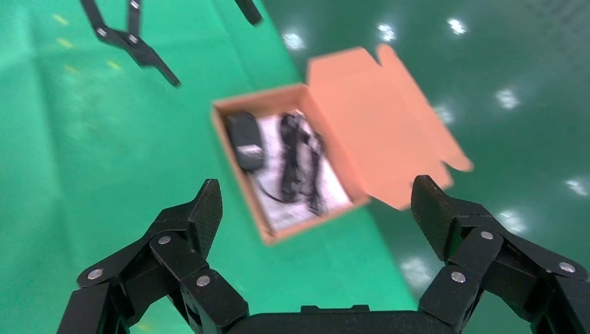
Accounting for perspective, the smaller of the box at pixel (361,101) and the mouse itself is the mouse itself.
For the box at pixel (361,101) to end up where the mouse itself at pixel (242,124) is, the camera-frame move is 21.0 centimetres left, 5.3 centimetres down and 6.0 centimetres back.
